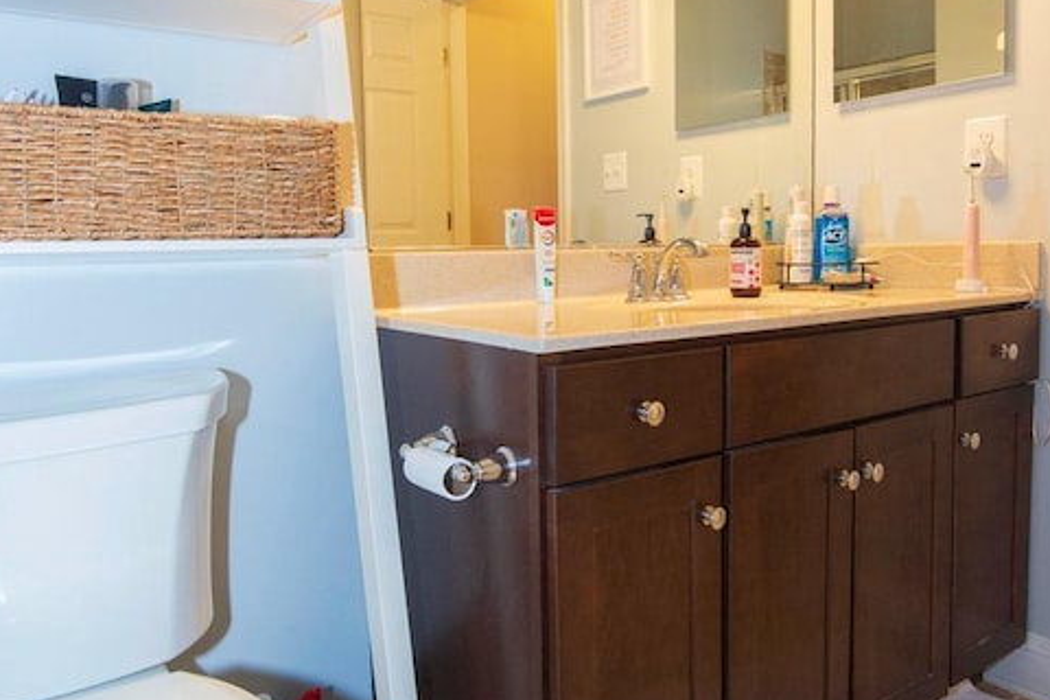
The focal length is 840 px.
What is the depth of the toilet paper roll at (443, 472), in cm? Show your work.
Endpoints: (400, 460), (477, 481)
Actual span ≈ 10.2 cm
Span in the image = √((477 − 400)² + (481 − 460)²) = 80 px
Depth = focal length × actual span ÷ span in the image = 840 × 10.2 ÷ 80 = 107.1 cm
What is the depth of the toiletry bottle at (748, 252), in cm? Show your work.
Endpoints: (746, 207), (745, 299)
Actual span ≈ 19.4 cm
Span in the image = √((746 − 745)² + (299 − 207)²) = 92 px
Depth = focal length × actual span ÷ span in the image = 840 × 19.4 ÷ 92 = 177.1 cm
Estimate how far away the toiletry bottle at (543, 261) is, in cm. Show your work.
Endpoints: (544, 206), (543, 330)
Actual span ≈ 21.3 cm
Span in the image = √((544 − 543)² + (330 − 206)²) = 124 px
Depth = focal length × actual span ÷ span in the image = 840 × 21.3 ÷ 124 = 144.3 cm
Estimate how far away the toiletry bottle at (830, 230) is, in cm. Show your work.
Endpoints: (832, 187), (834, 279)
Actual span ≈ 21.6 cm
Span in the image = √((834 − 832)² + (279 − 187)²) = 92 px
Depth = focal length × actual span ÷ span in the image = 840 × 21.6 ÷ 92 = 197.2 cm
